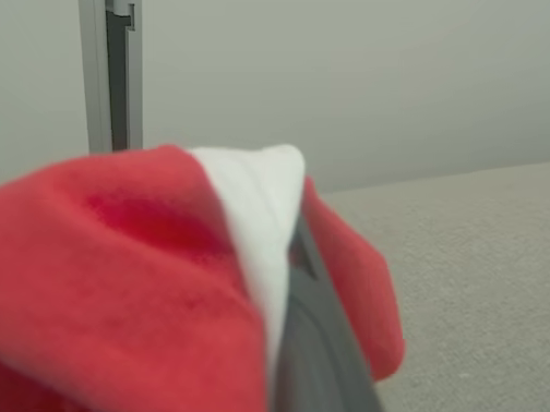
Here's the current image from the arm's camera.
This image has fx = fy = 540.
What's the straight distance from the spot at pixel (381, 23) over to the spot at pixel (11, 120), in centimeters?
About 55.1cm

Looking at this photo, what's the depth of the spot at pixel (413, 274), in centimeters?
About 40.6cm

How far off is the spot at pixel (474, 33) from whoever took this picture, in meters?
About 0.906m

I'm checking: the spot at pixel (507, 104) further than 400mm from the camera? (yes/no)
Yes

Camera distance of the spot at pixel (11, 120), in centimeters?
About 65.5cm

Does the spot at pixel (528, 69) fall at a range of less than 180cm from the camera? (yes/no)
Yes

